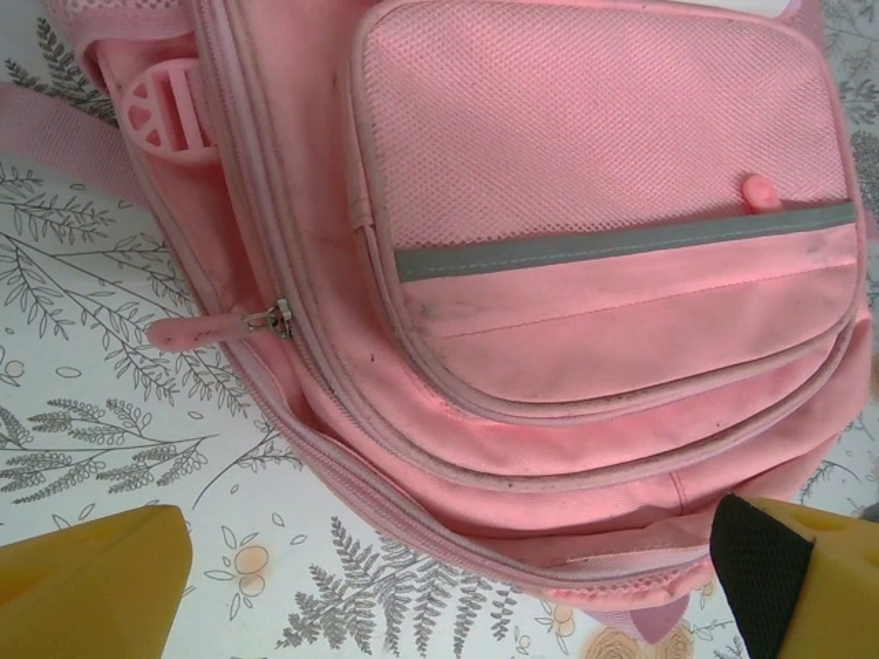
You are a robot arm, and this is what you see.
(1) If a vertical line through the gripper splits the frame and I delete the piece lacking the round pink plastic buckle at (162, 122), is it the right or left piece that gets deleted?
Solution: Right
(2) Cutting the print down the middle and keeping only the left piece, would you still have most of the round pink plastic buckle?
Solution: Yes
